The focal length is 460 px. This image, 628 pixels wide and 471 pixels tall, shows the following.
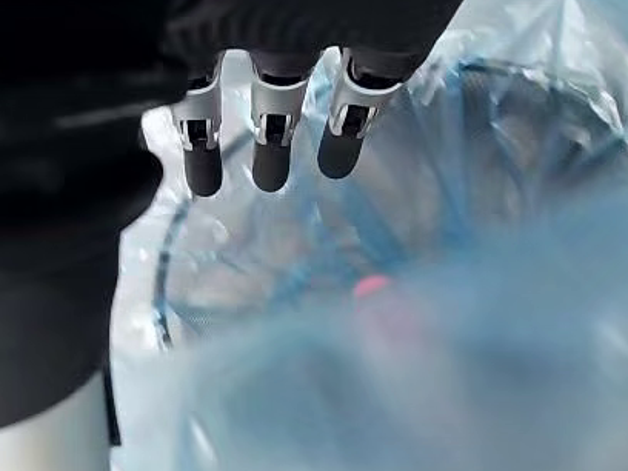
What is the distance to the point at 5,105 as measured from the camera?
42 millimetres

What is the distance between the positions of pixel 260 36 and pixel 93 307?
5.0cm

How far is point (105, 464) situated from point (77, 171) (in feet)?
0.179

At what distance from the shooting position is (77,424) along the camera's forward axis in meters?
0.070

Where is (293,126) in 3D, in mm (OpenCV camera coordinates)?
(-8, -39, 167)

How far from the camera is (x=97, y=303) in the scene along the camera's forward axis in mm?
67

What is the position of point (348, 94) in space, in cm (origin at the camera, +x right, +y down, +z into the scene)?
(1.0, -4.3, 14.2)

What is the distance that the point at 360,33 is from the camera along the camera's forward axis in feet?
0.263

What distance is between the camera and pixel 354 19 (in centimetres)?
7.5

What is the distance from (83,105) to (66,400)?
45 mm

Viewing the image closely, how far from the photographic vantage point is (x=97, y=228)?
59 millimetres

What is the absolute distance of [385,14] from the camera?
2.95 inches

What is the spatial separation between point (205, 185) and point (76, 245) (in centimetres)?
12.8

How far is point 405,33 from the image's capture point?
84 mm

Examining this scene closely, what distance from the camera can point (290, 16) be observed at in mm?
69

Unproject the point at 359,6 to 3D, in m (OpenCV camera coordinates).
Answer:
(0.007, -0.035, 0.071)

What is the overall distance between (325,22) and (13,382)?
71 mm
